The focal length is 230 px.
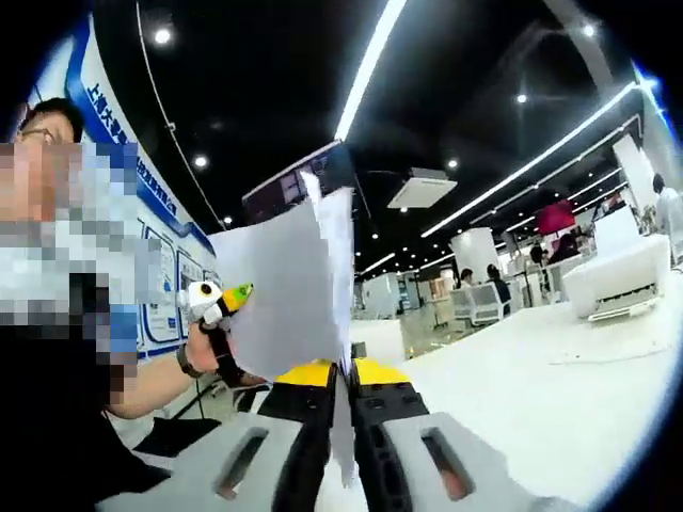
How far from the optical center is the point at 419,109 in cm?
202.6

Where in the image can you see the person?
(65, 352)

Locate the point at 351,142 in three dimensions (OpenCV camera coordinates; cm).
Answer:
(11.9, -144.4, 251.0)

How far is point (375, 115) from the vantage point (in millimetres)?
2118

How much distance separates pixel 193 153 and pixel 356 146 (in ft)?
6.725

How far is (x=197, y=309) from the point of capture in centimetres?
31.0

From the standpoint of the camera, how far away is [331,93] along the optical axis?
176.2 cm

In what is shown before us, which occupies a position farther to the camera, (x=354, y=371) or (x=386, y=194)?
(x=386, y=194)

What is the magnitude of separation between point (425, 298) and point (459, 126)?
3.724 m

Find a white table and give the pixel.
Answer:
[556, 395]

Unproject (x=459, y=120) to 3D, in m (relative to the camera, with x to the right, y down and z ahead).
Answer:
(1.472, -1.749, 2.137)

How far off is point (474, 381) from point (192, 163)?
3.188 metres

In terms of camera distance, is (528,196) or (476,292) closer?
(476,292)

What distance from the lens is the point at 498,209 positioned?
4664 mm

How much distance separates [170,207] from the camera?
79.23 inches

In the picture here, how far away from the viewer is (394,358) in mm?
1992

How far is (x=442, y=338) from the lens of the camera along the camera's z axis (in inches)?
150.13

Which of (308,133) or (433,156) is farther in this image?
(433,156)

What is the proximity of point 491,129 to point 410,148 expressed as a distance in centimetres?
127.5
